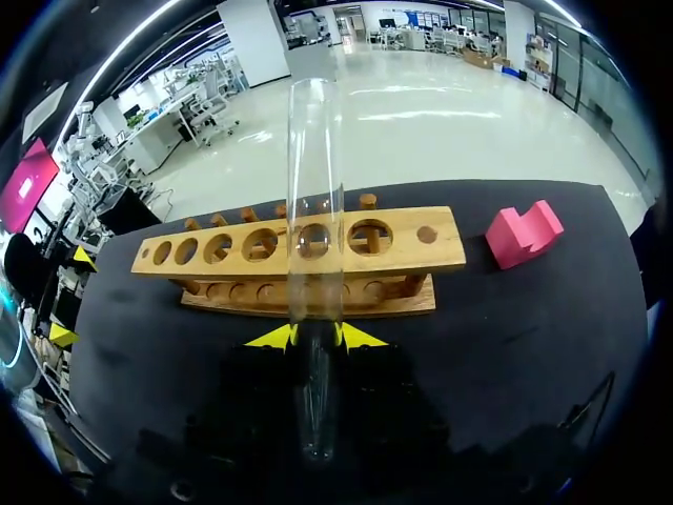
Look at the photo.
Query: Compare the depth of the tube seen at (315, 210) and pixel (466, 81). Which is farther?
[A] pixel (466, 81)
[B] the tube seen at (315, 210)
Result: A
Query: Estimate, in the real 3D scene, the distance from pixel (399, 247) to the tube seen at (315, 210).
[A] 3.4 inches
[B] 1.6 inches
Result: B
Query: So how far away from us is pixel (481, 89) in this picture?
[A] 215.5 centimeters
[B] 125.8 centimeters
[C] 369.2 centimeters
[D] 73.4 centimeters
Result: A
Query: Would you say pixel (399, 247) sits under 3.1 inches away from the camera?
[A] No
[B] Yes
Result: A
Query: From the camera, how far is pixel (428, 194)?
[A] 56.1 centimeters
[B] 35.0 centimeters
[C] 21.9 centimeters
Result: C
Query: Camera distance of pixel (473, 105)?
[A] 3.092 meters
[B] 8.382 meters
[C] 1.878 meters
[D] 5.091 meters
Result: C
